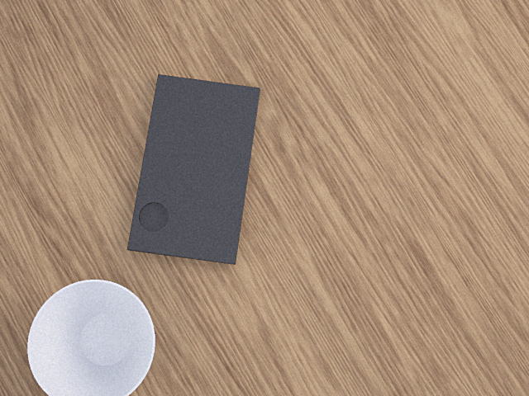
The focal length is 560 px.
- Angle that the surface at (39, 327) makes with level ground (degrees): 64 deg
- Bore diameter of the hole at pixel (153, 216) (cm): 2.6 centimetres
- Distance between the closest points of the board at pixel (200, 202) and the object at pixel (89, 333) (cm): 4.3 centimetres
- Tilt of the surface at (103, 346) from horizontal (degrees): 0 deg
